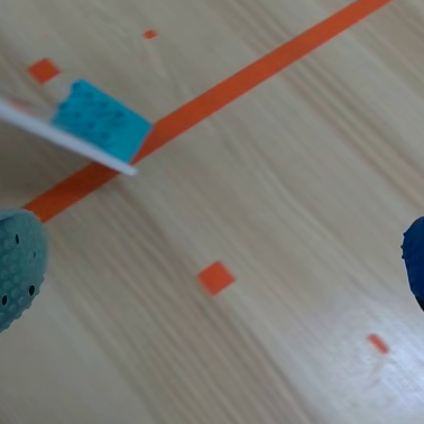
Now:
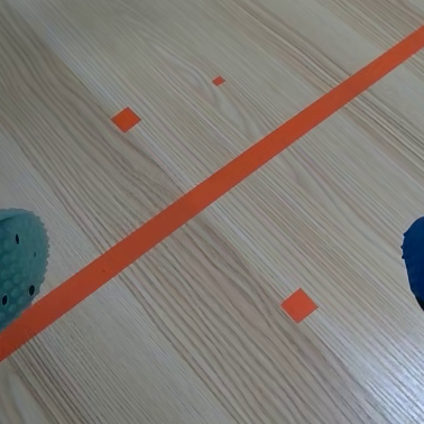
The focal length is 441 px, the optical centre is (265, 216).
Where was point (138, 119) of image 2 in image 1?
[57, 71]
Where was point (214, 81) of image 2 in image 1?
[145, 34]
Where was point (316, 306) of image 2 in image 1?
[234, 279]
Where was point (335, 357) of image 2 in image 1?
[249, 332]
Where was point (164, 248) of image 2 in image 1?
[76, 211]
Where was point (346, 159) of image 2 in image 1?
[279, 126]
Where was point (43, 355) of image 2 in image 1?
out of view
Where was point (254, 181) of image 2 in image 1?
[178, 144]
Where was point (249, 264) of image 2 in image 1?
[166, 232]
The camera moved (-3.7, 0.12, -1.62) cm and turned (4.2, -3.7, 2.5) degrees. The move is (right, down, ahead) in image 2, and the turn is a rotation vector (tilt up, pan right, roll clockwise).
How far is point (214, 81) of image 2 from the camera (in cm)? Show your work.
Same point in image 1: (145, 34)
Lens distortion: small
With the camera's turn undone = (145, 34) rotated by (-4.2, 3.7, -2.5) degrees = (171, 78)
Disparity in x = 171 − 214 = -43 px
Pixels from centre = 171 − 265 = -94 px
Depth = (focal length × move right − pixels from centre × move ahead) / disparity = (441 × (-3.7) − (-94) × (-1.62)) / (-43) = (-1631.7 − 152.28) / (-43) = -1783.98 / (-43) = 41.5 cm
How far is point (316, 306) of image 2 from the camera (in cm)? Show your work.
Same point in image 1: (234, 279)
Lens distortion: small
With the camera's turn undone = (234, 279) rotated by (-4.2, 3.7, -2.5) degrees = (266, 313)
Disparity in x = 266 − 316 = -50 px
Pixels from centre = 266 − 265 = 1 px
Depth = (focal length × move right − pixels from centre × move ahead) / disparity = (441 × (-3.7) − 1 × (-1.62)) / (-50) = (-1631.7 − (-1.62)) / (-50) = -1630.08 / (-50) = 32.6 cm
